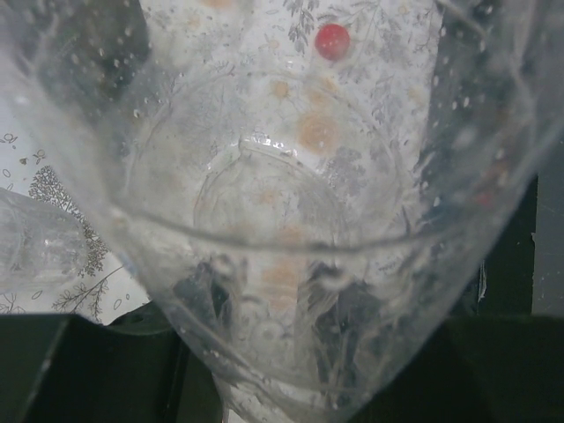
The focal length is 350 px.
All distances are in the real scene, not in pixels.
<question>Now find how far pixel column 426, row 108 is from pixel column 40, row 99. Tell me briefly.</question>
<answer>Looks like 359 millimetres.</answer>
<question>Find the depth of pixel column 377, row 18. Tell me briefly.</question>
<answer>I'd say 357 millimetres.</answer>
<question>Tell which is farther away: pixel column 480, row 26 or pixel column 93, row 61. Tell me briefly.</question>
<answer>I think pixel column 480, row 26.</answer>
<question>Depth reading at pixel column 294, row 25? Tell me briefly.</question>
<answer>Its depth is about 343 millimetres.</answer>
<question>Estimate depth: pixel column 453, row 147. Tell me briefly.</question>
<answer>It's about 352 millimetres away.</answer>
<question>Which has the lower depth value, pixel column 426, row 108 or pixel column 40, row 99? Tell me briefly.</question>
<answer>Pixel column 40, row 99.</answer>
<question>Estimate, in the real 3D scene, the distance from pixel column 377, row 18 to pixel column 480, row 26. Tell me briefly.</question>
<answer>roughly 113 millimetres</answer>
